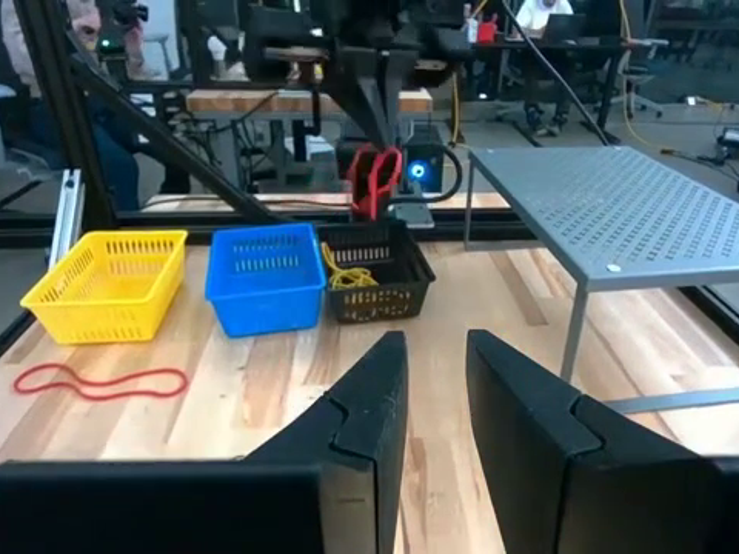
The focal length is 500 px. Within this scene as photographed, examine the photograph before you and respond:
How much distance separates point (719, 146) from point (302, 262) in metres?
4.323

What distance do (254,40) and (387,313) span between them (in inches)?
11.16

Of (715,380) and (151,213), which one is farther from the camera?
(151,213)

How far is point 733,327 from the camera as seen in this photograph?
1.627ft

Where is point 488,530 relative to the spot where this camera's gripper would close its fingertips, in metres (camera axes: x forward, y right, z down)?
(0.225, 0.063, 0.153)

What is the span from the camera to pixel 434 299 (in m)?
0.572

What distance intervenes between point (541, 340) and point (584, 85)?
4.366 metres

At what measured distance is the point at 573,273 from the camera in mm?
361

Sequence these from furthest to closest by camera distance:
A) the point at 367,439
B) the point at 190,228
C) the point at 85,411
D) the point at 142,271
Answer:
the point at 190,228
the point at 142,271
the point at 85,411
the point at 367,439

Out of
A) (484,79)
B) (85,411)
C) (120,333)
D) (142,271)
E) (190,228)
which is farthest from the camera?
(484,79)

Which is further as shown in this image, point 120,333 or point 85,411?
point 120,333

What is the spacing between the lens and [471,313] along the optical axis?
54.6 cm

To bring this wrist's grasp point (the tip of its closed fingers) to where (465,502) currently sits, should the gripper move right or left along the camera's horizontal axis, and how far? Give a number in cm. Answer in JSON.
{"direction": "right", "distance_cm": 5.1}

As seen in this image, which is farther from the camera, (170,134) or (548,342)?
(170,134)

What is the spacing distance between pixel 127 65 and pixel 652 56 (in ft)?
14.778

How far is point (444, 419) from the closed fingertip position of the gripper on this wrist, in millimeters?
329

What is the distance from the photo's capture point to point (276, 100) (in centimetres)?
156.3

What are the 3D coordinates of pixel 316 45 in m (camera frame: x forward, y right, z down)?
(0.373, -0.039, -0.172)

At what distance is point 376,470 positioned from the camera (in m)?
0.059

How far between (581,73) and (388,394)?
15.108 ft

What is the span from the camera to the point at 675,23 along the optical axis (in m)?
3.893

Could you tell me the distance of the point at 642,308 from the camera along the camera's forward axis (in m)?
0.546

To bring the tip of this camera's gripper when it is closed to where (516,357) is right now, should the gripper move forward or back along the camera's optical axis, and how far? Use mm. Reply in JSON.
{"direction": "back", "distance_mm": 20}

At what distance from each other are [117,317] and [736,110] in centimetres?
573.3

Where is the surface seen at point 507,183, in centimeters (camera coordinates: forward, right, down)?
(50.3, 14.1, -9.5)

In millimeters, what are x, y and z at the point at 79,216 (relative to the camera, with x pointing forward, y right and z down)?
(633, -354, -75)

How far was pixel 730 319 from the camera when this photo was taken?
1.646ft
